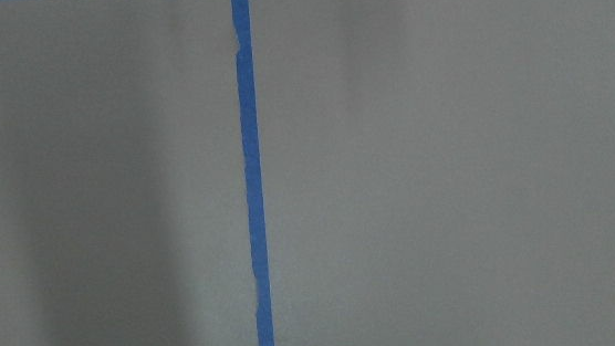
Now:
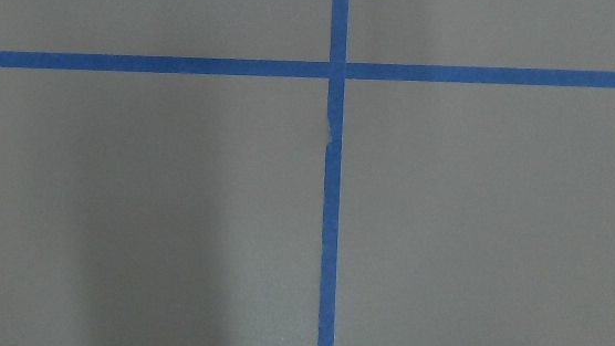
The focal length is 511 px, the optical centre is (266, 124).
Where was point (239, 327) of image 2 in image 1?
[169, 252]
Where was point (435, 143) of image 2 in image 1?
[348, 40]
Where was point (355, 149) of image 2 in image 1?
[266, 56]
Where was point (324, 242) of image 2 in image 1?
[245, 156]
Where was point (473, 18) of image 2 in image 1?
out of view
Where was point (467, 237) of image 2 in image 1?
[391, 133]
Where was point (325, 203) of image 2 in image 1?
[242, 116]
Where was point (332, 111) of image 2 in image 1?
[237, 17]
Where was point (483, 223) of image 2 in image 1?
[406, 118]
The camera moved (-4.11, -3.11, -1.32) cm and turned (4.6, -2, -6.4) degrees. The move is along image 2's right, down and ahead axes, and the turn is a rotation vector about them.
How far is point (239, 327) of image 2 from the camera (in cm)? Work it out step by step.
Match in image 1: (169, 252)
Lens distortion: small
With the camera's turn undone = (169, 252) rotated by (-4.6, 2, 6.4) degrees = (169, 285)
Disparity in x = 169 - 239 = -70 px
Pixels from centre = 169 - 266 = -97 px
Depth = (focal length · move right - pixels from centre · move ahead) / disparity = (511 · (-4.11) - (-97) · (-1.32)) / (-70) = (-2100.21 - 128.04) / (-70) = -2228.25 / (-70) = 31.8 cm
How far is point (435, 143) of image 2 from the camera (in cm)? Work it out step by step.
Match in image 1: (348, 40)
Lens distortion: small
With the camera's turn undone = (348, 40) rotated by (-4.6, 2, 6.4) degrees = (372, 92)
Disparity in x = 372 - 435 = -63 px
Pixels from centre = 372 - 266 = 106 px
Depth = (focal length · move right - pixels from centre · move ahead) / disparity = (511 · (-4.11) - 106 · (-1.32)) / (-63) = (-2100.21 - (-139.92)) / (-63) = -1960.29 / (-63) = 31.1 cm
